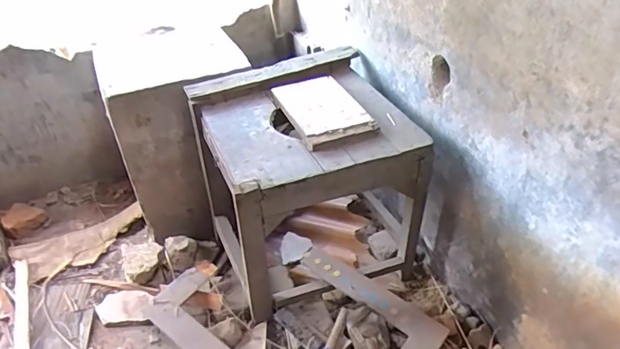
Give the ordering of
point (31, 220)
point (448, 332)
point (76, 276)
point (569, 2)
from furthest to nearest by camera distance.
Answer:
point (31, 220), point (76, 276), point (448, 332), point (569, 2)

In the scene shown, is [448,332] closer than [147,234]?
Yes

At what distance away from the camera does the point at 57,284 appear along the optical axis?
1.25 m

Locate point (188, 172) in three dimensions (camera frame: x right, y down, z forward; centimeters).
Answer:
(-32.2, -0.6, 128.8)

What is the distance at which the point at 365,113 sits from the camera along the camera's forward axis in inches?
40.65

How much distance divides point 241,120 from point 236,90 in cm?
11.6

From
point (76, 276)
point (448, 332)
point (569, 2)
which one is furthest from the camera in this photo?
point (76, 276)

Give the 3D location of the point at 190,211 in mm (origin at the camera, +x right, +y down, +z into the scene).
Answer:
(-329, 102, 1341)

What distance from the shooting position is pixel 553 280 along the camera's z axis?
2.836 ft

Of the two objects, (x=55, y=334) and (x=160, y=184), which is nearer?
(x=55, y=334)

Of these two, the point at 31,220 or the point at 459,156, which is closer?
the point at 459,156

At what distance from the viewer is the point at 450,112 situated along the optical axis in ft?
3.26

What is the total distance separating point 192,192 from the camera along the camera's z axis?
4.320 feet

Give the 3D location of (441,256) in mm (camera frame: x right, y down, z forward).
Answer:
(325, 202, 1202)

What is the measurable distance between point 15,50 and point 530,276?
54.87 inches

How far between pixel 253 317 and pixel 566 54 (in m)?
0.82

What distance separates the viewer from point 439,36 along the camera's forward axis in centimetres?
95.2

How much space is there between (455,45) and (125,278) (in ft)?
3.12

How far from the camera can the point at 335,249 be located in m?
1.32

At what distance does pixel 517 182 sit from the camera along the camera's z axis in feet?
2.87

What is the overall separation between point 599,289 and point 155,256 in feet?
3.19

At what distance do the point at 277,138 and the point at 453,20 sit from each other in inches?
16.13

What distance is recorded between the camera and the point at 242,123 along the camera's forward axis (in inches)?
41.58
